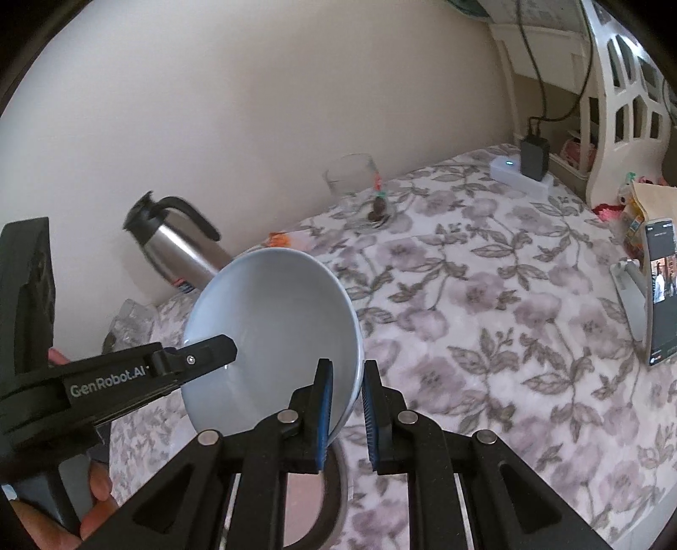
- in the picture how much farther away the surface at <179, 311> is than the surface at <258, 467>
Measure in mm.
= 537
- So how far away from us is the surface at <527, 194> in this picture? Measure in mm.
= 326
- Estimate the camera's range to the surface at <166, 143>. Measure in mm.
= 363
- Can you tell how far the surface at <484, 143> is from the camera? Measure in mm.
= 448
- I want to know how far the surface at <329, 349> is from the camera. Measure in mm.
= 131
- Could you estimate how far the surface at <346, 521> is from the camera? Measure in mm.
= 209
- how far away is the surface at <179, 311> from the surface at <329, 349>
Measure in mm.
= 625
